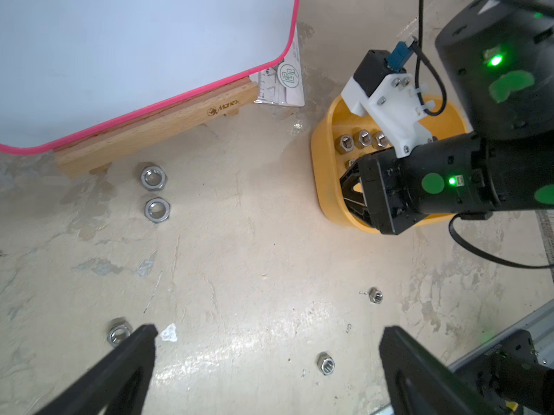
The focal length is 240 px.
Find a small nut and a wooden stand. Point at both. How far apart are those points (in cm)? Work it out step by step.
Small nut: pixel (344, 142), depth ≈ 33.8 cm
Wooden stand: pixel (88, 155), depth ≈ 18.9 cm
Gap in the image plane ≈ 25.5 cm
Depth gap = 33.8 - 18.9 = 14.9 cm
Total distance = sqrt(gap in the image plane^2 + depth gap^2) = sqrt(25.5^2 + 14.9^2) = 29.5 cm
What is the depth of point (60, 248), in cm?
22.3
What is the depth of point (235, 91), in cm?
23.4
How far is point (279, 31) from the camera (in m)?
0.236
